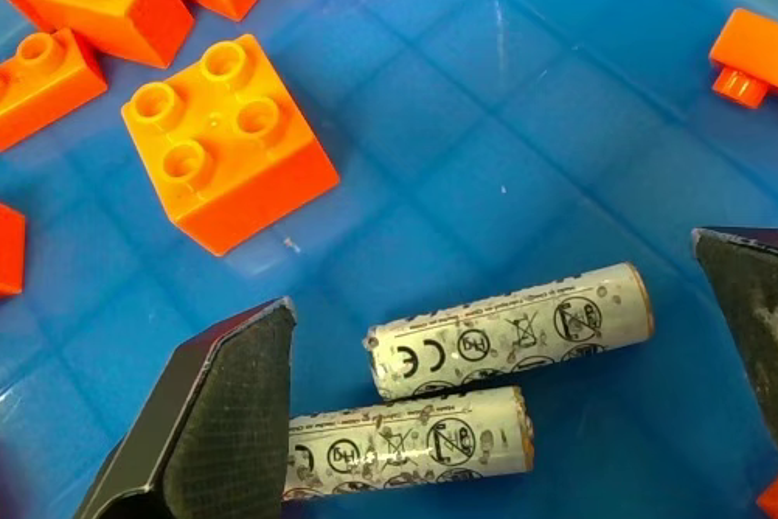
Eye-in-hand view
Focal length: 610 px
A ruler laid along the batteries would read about 5.0 cm.
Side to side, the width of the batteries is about 1.4 cm.
